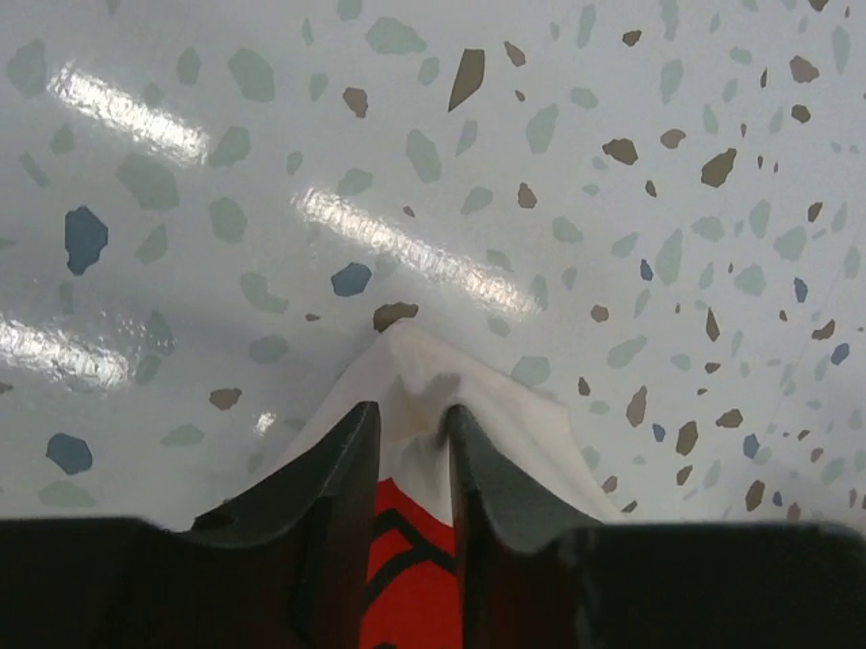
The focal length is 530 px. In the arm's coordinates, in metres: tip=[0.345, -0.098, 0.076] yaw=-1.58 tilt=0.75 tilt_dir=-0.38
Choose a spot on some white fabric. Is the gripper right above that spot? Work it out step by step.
White fabric: at (416, 375)
Where the gripper would land: (366, 368)
Gap right in the picture ~ 0.019 m
Gap up in the picture ~ -0.003 m
Picture right, in the arm's axes = (cos(yaw), sin(yaw)) = (cos(-1.58), sin(-1.58)) = (-0.009, -1.000)
Picture up, in the arm's axes = (-sin(yaw), cos(yaw)) = (1.000, -0.009)
Move = gap right * picture right + gap up * picture up = 0.019 * (-0.009, -1.000) + (-0.003) * (1.000, -0.009) = (-0.003, -0.019) m
Target = tip + move = (0.345, -0.098) + (-0.003, -0.019) = (0.342, -0.117) m
Length of the move = sqrt((-0.003)**2 + (-0.019)**2) = 0.019 m
Lined up (within 0.02 m)? 0.019 < 0.02, so yes
